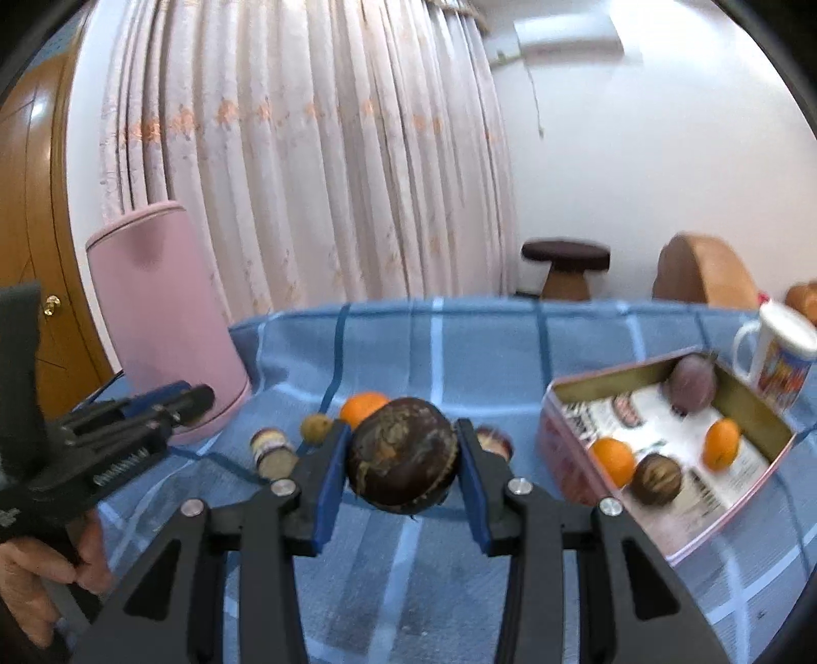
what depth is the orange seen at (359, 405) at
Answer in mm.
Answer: Depth: 232 millimeters.
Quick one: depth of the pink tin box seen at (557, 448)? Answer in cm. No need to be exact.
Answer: That's 18 centimeters.
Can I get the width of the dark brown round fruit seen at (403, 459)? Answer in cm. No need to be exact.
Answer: Somewhere near 4 centimeters.
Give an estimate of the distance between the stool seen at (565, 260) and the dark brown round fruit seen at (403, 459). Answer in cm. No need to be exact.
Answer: I get 197 centimeters.
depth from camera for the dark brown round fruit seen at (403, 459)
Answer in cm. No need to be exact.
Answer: About 9 centimeters.
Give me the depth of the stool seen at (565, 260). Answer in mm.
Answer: It's roughly 1677 millimeters from the lens.
